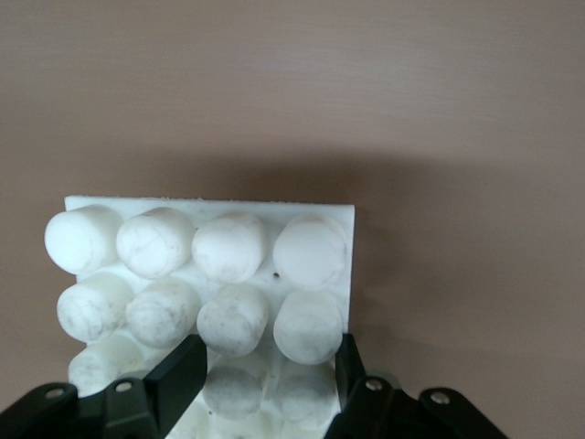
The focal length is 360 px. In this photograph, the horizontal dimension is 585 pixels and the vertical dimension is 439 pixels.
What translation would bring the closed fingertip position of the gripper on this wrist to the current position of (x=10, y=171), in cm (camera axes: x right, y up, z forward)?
(-12.2, 8.3, 0.0)

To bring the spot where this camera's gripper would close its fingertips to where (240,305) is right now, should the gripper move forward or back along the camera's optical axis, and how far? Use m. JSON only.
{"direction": "back", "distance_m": 0.025}

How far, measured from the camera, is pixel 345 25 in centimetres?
13.1

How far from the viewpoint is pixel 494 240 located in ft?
0.469

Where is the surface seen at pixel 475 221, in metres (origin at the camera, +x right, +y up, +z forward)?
(0.073, 0.000, 0.142)

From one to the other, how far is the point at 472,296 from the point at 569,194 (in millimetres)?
54

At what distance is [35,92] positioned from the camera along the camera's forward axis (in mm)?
153

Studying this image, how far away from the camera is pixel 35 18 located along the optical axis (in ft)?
0.477

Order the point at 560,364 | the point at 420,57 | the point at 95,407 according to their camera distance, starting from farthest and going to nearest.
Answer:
the point at 560,364, the point at 420,57, the point at 95,407

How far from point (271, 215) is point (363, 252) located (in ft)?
0.141

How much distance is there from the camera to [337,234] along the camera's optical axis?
131 mm

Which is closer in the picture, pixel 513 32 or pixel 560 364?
pixel 513 32

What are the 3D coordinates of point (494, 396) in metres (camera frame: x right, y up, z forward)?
(0.091, -0.080, 0.160)

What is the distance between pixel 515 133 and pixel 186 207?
132 millimetres

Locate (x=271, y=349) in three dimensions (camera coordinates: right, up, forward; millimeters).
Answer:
(-10, -56, 153)

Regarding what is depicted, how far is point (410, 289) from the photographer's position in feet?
0.501

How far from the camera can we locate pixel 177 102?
0.146 metres

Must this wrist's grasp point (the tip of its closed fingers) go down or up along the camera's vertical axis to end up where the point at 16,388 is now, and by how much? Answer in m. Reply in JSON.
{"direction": "down", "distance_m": 0.034}

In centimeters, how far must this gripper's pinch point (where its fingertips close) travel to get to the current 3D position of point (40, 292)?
12.2

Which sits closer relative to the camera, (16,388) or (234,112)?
(234,112)

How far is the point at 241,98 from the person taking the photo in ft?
0.467

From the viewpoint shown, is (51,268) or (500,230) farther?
(51,268)

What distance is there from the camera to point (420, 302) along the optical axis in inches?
6.04

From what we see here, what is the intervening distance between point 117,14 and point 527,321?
212 millimetres

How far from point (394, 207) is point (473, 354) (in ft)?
0.251

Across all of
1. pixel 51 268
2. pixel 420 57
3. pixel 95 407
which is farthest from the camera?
pixel 51 268

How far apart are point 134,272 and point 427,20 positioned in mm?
147
